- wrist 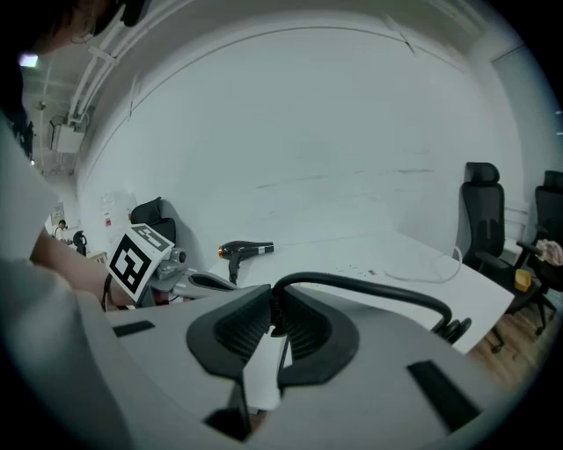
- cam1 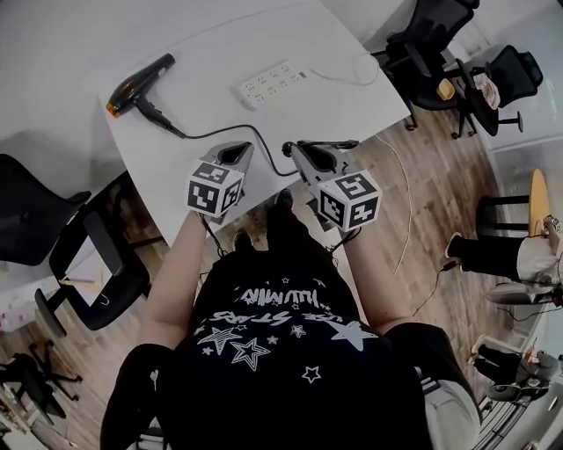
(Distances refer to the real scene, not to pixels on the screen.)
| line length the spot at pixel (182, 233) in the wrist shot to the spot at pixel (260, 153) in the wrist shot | 70.0 centimeters |
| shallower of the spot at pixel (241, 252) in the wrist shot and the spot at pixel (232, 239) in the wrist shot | The spot at pixel (241, 252) in the wrist shot |
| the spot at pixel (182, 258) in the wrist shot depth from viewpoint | 17.7 centimeters |
